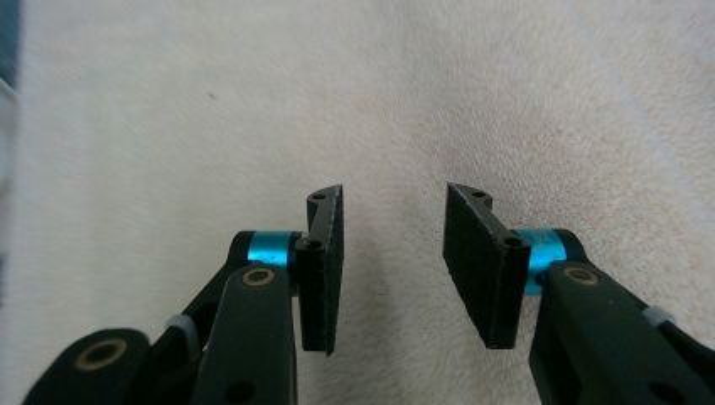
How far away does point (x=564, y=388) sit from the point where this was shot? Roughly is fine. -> Around 6 cm
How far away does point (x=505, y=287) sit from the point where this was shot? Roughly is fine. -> Around 7 cm
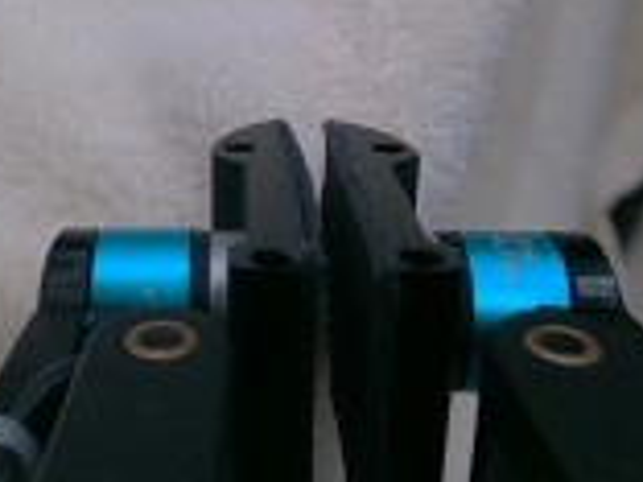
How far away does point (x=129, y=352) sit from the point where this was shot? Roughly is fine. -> Around 7 cm
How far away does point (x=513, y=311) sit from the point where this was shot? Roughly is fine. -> Around 8 cm
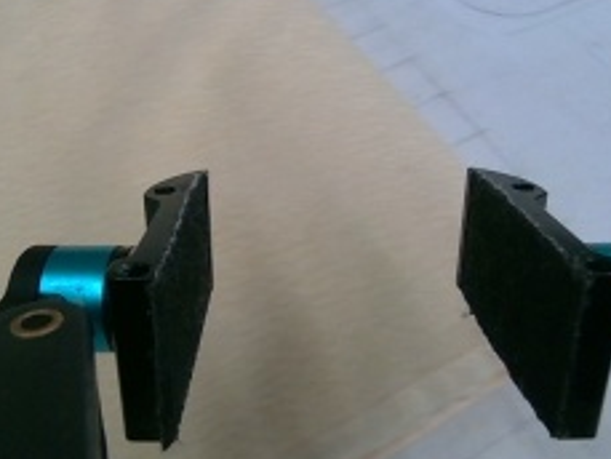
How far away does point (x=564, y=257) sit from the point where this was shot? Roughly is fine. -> Around 8 cm
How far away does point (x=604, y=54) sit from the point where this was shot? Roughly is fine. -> Around 21 cm
